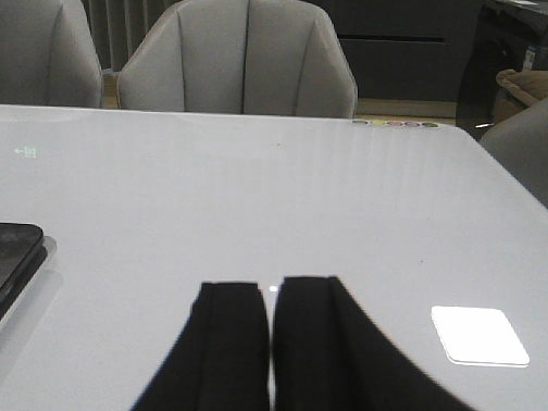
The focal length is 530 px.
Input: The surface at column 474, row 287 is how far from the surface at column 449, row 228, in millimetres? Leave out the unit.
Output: 102
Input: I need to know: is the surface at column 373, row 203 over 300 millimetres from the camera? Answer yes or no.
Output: yes
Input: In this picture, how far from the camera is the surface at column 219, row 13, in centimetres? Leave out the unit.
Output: 110.6
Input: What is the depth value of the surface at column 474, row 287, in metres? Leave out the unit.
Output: 0.464
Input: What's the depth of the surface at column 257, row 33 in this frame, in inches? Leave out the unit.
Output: 43.6
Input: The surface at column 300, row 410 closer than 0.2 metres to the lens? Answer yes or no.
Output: yes
